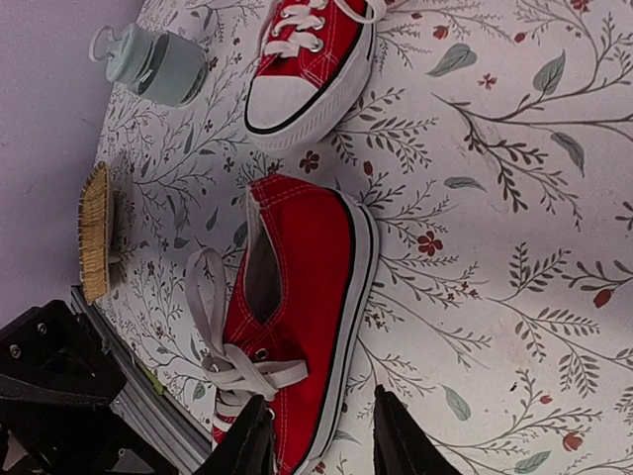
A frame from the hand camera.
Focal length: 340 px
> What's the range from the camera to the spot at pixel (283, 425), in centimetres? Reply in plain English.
Seen from the camera, the spot at pixel (283, 425) lies at a depth of 19.7 cm.
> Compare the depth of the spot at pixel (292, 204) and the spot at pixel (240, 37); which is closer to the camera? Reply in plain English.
Between the spot at pixel (292, 204) and the spot at pixel (240, 37), the one that comes first in depth is the spot at pixel (292, 204).
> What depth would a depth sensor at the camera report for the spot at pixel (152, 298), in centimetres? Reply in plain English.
Looking through the camera, the spot at pixel (152, 298) is about 36.6 cm away.
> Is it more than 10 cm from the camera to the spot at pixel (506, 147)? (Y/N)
Y
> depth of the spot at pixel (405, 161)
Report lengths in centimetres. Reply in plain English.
The spot at pixel (405, 161) appears at a camera distance of 19.5 cm.
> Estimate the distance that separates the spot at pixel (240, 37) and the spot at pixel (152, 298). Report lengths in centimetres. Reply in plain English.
Straight-line distance, the spot at pixel (240, 37) to the spot at pixel (152, 298): 31.1 cm.
